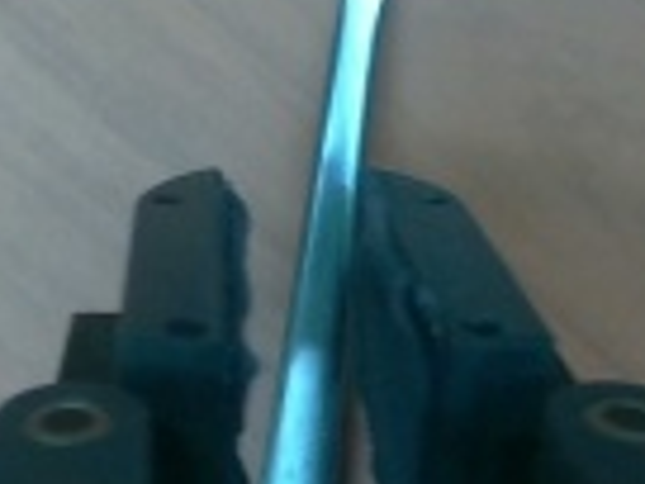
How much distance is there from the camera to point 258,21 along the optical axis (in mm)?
122

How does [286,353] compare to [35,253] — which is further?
[35,253]

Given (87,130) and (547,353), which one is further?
(87,130)

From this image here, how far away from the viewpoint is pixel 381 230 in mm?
92

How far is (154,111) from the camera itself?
0.412ft

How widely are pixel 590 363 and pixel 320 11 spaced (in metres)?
0.051

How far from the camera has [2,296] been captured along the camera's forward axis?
13.2cm

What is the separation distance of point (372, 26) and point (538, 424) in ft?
0.195

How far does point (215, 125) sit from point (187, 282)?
0.049 metres

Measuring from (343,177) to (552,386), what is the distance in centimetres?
5.1

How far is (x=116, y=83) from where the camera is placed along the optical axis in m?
0.126

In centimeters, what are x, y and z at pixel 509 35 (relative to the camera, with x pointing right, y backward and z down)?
(2.1, -11.9, -2.3)

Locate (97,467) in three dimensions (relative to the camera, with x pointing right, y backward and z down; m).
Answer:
(-0.014, -0.063, 0.014)

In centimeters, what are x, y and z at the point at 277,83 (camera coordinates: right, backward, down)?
(-0.6, -12.3, -1.9)

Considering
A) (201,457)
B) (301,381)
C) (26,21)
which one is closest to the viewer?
(201,457)

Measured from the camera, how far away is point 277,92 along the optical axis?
123mm

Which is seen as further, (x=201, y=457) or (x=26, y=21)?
(x=26, y=21)

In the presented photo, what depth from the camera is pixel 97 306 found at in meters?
0.130

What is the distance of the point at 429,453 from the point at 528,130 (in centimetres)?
5.5

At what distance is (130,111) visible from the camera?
0.413 feet

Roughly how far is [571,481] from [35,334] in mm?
85

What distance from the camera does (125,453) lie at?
0.064 m

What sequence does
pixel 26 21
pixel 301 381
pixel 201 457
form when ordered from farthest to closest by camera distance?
pixel 26 21 > pixel 301 381 > pixel 201 457
